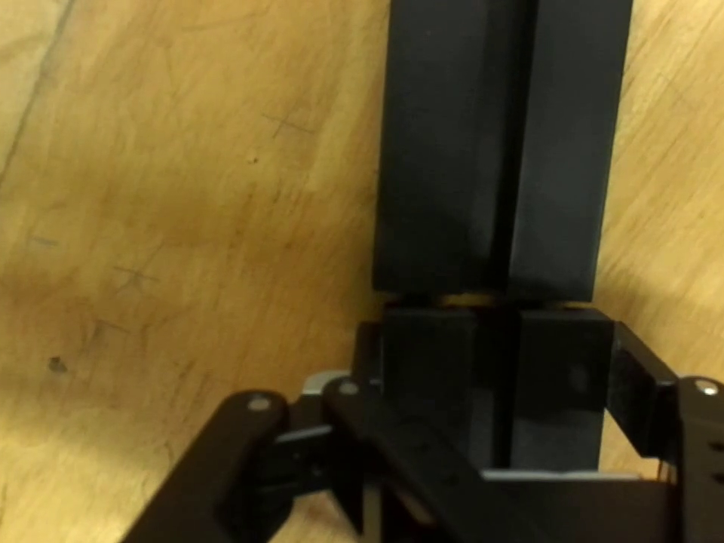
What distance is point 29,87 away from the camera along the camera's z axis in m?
0.16

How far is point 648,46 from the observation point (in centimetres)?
15.8

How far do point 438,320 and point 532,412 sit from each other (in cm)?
3.6

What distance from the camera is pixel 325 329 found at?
0.17 m

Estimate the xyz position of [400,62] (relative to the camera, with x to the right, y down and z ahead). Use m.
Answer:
(0.010, -0.053, 0.139)

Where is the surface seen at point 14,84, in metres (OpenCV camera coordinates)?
(-0.094, -0.051, 0.156)

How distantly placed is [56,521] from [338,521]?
0.288 ft

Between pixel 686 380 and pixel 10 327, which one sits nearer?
pixel 686 380

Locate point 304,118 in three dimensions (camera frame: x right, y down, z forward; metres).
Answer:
(-0.016, -0.044, 0.159)

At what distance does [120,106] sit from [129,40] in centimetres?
1.8

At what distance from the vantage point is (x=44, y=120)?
0.516 ft

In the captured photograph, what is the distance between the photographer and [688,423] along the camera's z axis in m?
0.10

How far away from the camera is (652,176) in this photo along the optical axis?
165 mm

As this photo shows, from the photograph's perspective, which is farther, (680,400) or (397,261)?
(397,261)

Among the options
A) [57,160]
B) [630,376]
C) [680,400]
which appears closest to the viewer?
[680,400]

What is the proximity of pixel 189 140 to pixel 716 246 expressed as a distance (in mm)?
163

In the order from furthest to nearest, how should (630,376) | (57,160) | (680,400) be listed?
(57,160) → (630,376) → (680,400)

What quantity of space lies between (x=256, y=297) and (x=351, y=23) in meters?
0.08

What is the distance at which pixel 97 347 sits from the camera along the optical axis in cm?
16.8

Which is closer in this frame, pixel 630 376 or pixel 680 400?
pixel 680 400

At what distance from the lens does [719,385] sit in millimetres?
119

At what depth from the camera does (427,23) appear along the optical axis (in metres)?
0.14

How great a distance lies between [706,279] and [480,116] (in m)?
0.09
